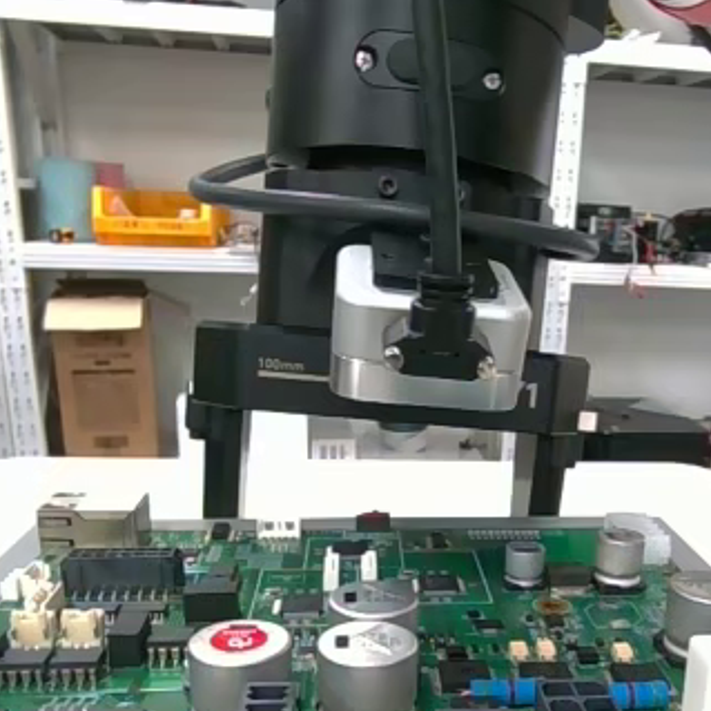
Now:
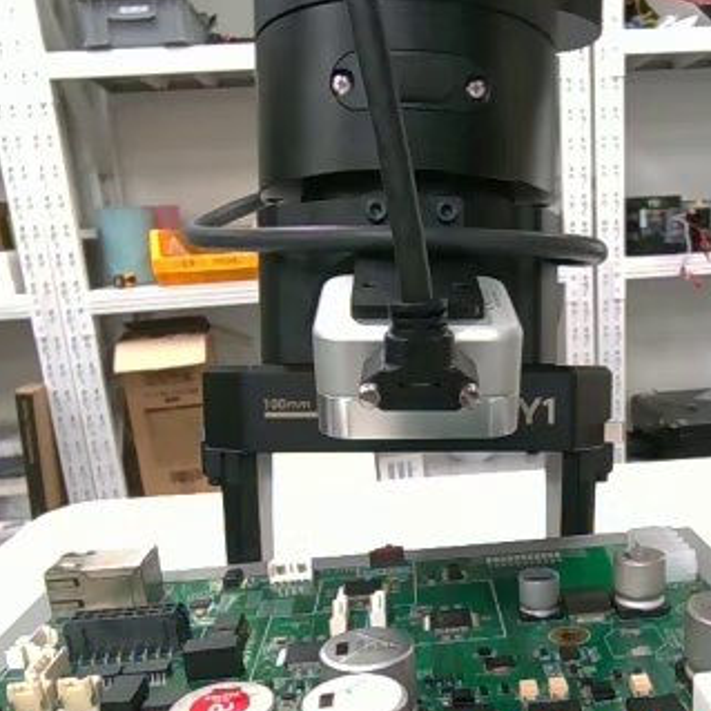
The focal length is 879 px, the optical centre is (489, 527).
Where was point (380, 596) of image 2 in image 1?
[370, 556]
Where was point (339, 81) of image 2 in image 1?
[362, 57]
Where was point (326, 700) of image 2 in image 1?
[341, 641]
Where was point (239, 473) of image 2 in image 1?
[223, 429]
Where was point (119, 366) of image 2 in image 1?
[49, 323]
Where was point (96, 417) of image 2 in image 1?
[21, 374]
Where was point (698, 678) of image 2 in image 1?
[693, 642]
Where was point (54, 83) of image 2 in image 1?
[1, 22]
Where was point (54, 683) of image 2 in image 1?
[57, 613]
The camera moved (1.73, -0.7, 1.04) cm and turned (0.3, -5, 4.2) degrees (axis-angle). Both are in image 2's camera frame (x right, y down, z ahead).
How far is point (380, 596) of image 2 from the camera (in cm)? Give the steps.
Same point in image 1: (370, 556)
Lens distortion: small
Without the rotation = (370, 556) rotated by (-0.3, 5, -4.2) degrees = (450, 566)
Shift in x = 450 - 380 = 70 px
Pixels from centre = 450 - 489 = -39 px
Depth = (focal length * move right - pixels from centre * move ahead) / shift = (879 * 1.73 - (-39) * 1.04) / 70 = (1520.67 - (-40.56)) / 70 = 1561.23 / 70 = 22.3 cm
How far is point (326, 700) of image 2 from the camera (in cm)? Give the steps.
Same point in image 1: (341, 641)
Lens distortion: small
Without the rotation = (341, 641) rotated by (-0.3, 5, -4.2) degrees = (428, 652)
Shift in x = 428 - 326 = 102 px
Pixels from centre = 428 - 489 = -61 px
Depth = (focal length * move right - pixels from centre * move ahead) / shift = (879 * 1.73 - (-61) * 1.04) / 102 = (1520.67 - (-63.44)) / 102 = 1584.11 / 102 = 15.5 cm
